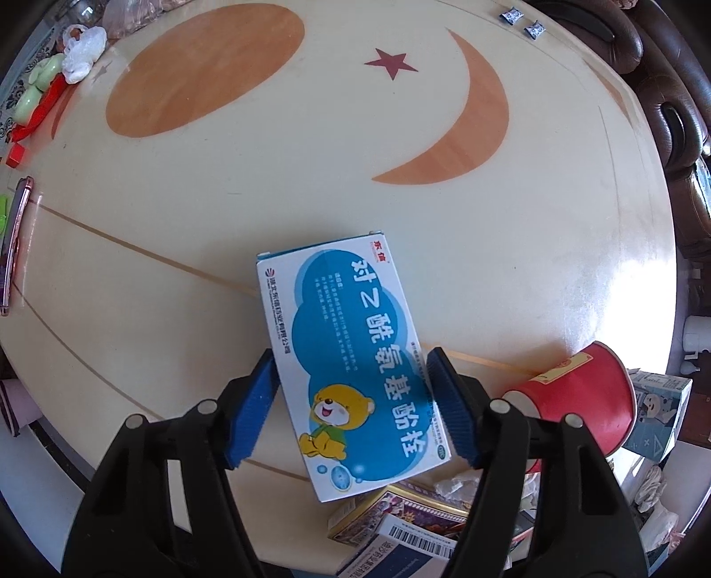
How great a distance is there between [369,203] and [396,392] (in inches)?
3.69

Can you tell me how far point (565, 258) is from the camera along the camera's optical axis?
145 millimetres

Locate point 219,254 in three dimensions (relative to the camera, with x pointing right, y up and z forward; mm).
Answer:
(-72, 17, 132)

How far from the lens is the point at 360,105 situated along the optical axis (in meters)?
0.144

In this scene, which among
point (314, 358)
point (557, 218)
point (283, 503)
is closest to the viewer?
point (314, 358)

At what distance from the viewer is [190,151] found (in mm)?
135

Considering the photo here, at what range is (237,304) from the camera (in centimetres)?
13.1

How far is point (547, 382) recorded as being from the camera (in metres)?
0.104

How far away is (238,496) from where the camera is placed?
0.121 metres

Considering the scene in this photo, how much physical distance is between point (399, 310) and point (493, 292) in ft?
0.234

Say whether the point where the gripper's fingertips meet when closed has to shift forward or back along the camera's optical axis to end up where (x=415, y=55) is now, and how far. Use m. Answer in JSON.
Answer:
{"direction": "forward", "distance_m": 0.021}

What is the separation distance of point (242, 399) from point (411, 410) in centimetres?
6.0

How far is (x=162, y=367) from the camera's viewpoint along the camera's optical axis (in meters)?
0.125

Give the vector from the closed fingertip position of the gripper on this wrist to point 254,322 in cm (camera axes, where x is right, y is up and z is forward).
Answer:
(-5.1, 1.7, 0.0)

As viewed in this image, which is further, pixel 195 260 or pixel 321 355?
pixel 195 260

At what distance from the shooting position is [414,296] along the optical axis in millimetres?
137

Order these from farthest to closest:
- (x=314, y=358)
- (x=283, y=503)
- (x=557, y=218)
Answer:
(x=557, y=218) → (x=283, y=503) → (x=314, y=358)

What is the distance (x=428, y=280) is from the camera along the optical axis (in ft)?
0.452

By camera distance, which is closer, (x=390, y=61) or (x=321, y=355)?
(x=321, y=355)

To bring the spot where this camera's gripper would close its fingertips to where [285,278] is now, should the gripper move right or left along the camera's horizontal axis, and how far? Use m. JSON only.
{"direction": "left", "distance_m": 0.027}

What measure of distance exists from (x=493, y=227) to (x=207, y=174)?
17.2cm

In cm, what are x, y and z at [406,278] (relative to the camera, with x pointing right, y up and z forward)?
(2.6, 0.4, 13.7)

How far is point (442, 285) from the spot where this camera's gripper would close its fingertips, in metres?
0.058

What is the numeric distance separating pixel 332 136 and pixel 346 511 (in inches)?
8.31

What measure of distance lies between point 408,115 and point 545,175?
10.7 cm

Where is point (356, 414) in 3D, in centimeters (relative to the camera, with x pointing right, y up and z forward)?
(0.0, -4.7, 9.2)
